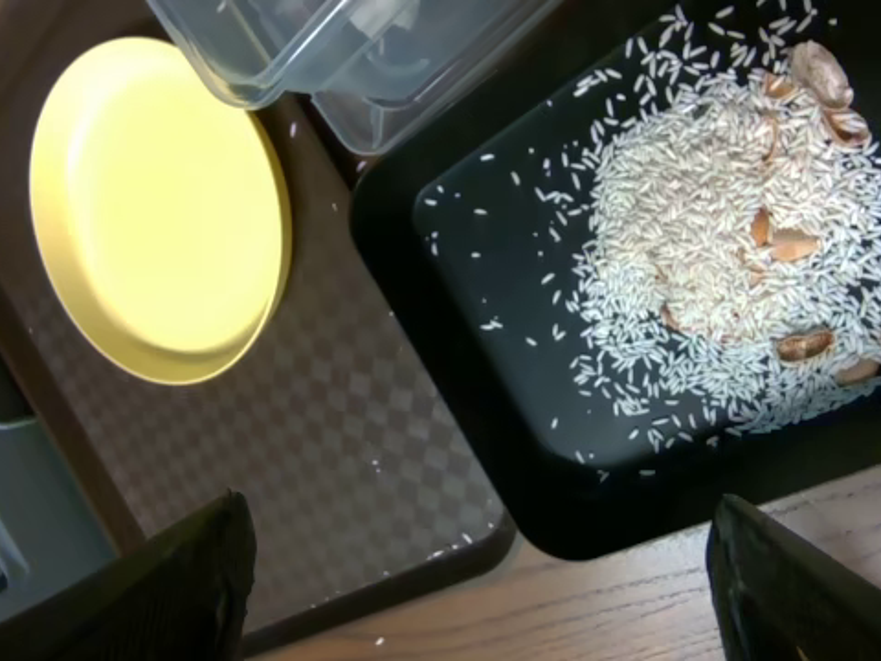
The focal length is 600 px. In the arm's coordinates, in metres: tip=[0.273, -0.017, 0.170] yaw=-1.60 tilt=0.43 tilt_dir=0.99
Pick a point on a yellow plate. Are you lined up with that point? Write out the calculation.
Yellow plate: pixel (158, 190)
Where the gripper would land: (625, 329)
Gap right in the image ~ -0.262 m
Gap up in the image ~ 0.061 m
Image right, in the arm's axes = (cos(yaw), sin(yaw)) = (cos(-1.60), sin(-1.60)) = (-0.029, -1.000)
Image up, in the arm's axes = (-sin(yaw), cos(yaw)) = (1.000, -0.029)
Move = gap right * image right + gap up * image up = -0.262 * (-0.029, -1.000) + 0.061 * (1.000, -0.029) = (0.069, 0.260) m
New position = tip + move = (0.273, -0.017) + (0.069, 0.260) = (0.342, 0.243) m
Length of the move = sqrt(0.069**2 + 0.260**2) = 0.269 m
Lined up (within 0.02 m)? 0.269 >= 0.02, so no
